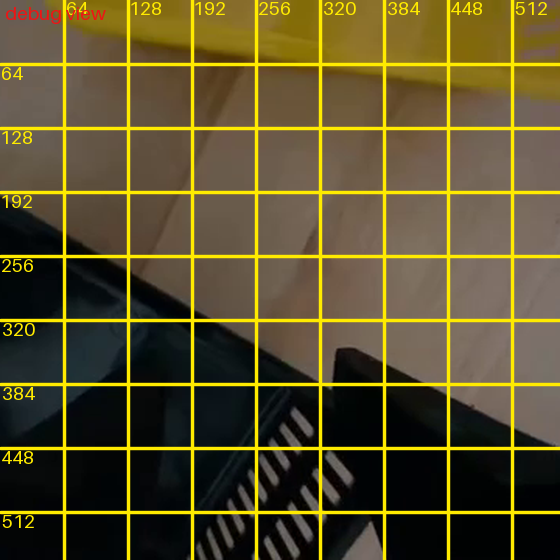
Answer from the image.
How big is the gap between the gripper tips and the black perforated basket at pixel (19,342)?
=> 9.5 centimeters.
